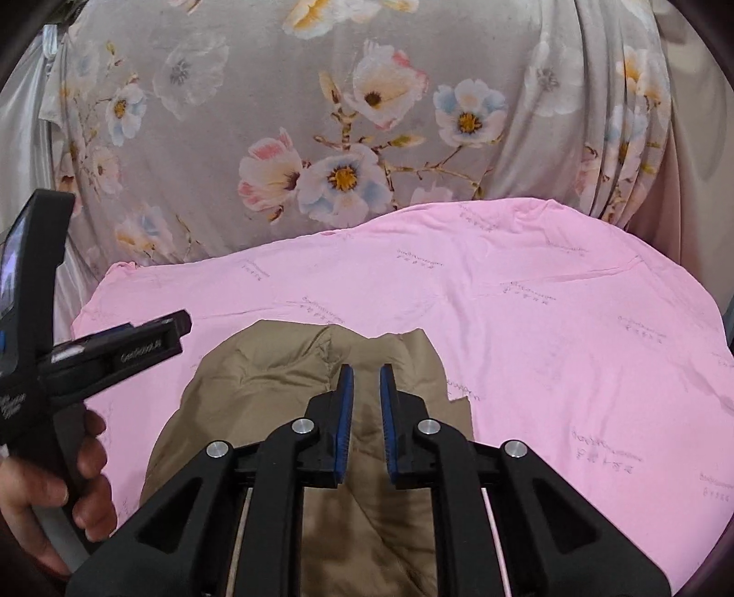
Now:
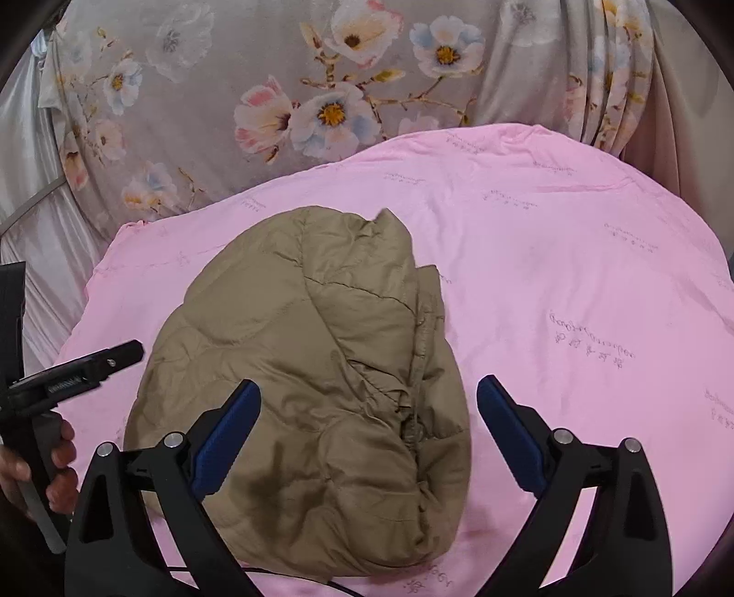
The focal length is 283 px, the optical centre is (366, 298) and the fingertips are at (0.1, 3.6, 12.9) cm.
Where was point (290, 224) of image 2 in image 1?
[315, 344]
